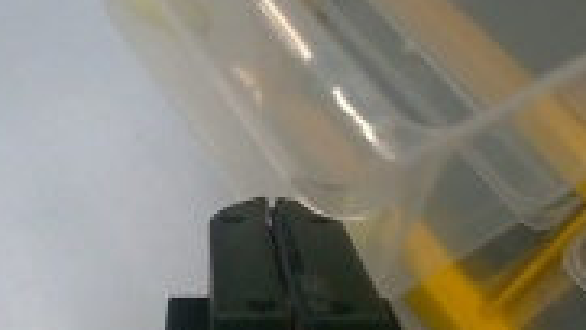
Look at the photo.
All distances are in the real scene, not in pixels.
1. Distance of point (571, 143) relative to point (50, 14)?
28.9 cm.
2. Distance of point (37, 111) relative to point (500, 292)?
21.5 cm.
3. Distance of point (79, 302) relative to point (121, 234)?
3.5 cm.
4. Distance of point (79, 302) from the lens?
27.5 cm.
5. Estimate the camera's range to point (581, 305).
22.1 cm.
